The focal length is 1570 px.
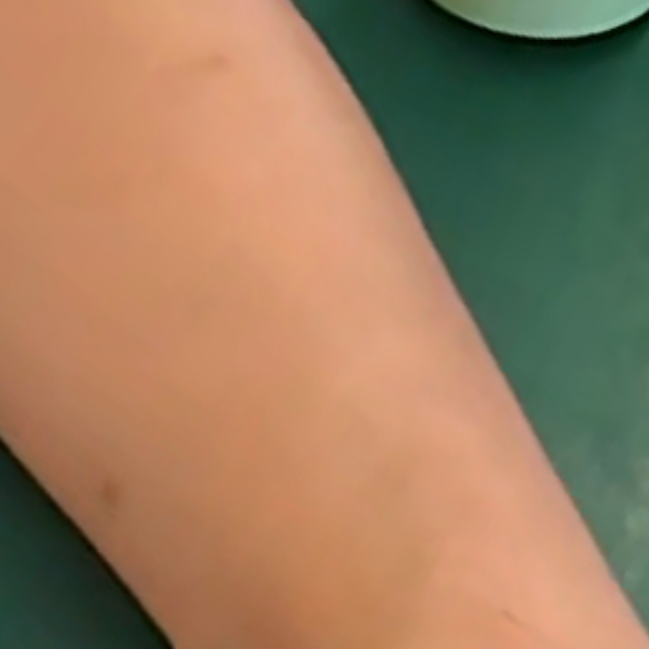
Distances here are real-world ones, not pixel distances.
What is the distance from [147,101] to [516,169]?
0.115 metres

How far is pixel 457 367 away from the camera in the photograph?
0.777 feet

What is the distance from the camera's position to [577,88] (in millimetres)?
336

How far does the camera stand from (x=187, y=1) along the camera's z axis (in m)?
0.254

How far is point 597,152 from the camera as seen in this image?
32.9 centimetres

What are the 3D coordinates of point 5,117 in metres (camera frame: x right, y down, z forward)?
(-0.049, -0.032, 0.245)

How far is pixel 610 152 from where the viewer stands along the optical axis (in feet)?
1.076

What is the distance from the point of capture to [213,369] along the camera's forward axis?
0.724 ft

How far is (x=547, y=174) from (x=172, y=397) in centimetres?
13.2

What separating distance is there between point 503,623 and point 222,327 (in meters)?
0.056

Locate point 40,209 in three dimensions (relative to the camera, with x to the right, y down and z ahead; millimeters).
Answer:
(-43, -18, 243)

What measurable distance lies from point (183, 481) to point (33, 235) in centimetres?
4.7

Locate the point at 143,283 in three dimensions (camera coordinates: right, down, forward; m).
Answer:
(-0.026, -0.006, 0.233)

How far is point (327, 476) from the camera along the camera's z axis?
210 millimetres

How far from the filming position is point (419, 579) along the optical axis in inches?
8.06

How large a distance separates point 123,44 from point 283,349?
0.197 ft

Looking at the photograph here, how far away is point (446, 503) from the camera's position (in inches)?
8.33

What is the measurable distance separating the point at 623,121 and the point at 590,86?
0.012 m
